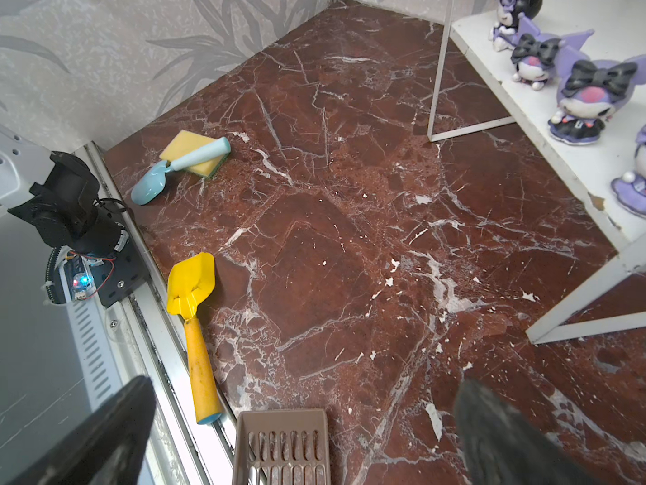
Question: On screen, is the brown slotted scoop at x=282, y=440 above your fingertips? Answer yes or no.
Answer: No

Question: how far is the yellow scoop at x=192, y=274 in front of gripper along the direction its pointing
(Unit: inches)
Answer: Roughly 10.7 in

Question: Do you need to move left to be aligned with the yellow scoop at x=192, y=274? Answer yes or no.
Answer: Yes

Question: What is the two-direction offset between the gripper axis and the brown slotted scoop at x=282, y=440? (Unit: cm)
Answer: Left 1.5 cm; down 23.0 cm

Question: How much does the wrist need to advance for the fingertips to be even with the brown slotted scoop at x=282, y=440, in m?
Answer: Roughly 0.112 m

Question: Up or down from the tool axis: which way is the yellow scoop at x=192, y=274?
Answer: Down

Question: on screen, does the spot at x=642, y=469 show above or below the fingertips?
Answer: Below

